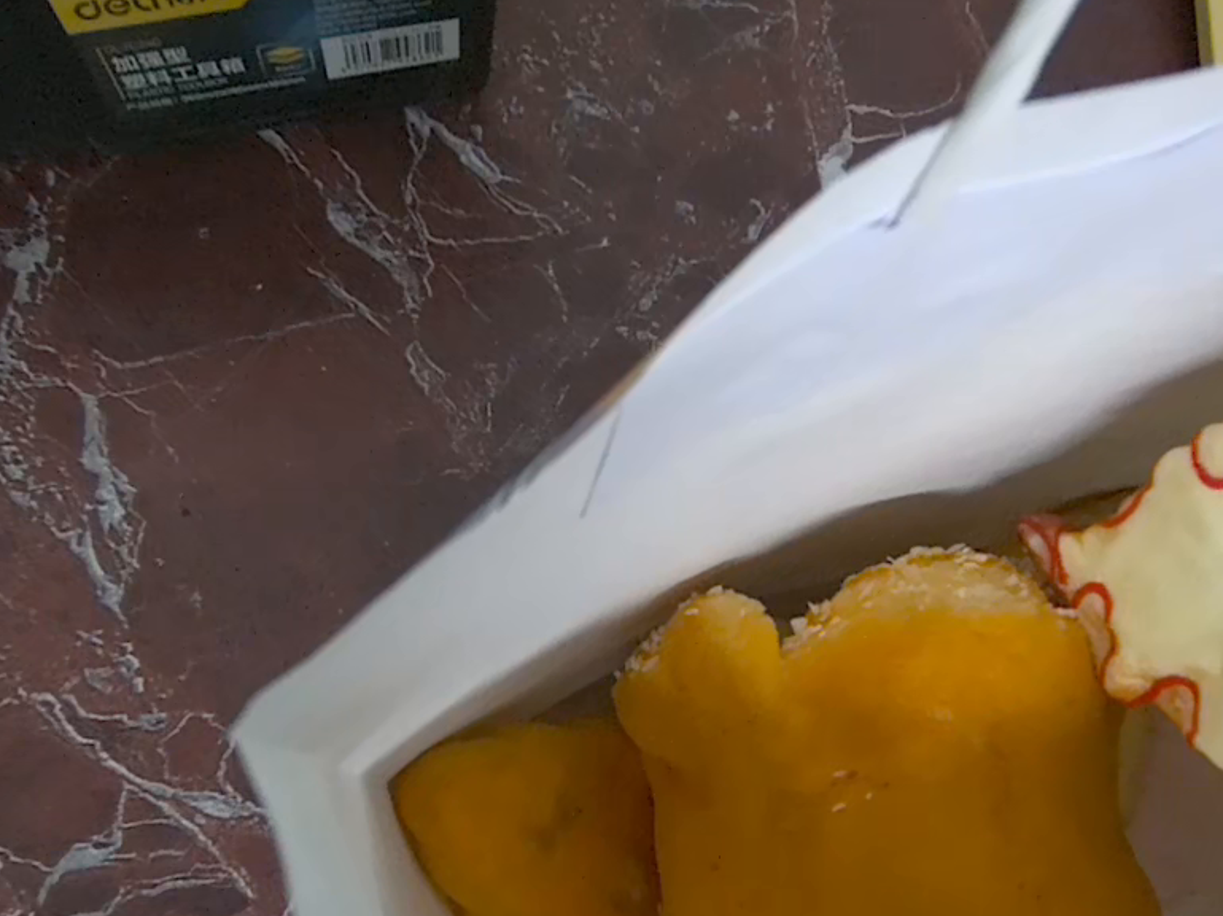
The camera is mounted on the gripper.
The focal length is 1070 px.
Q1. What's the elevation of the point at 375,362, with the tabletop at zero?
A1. 0.000 m

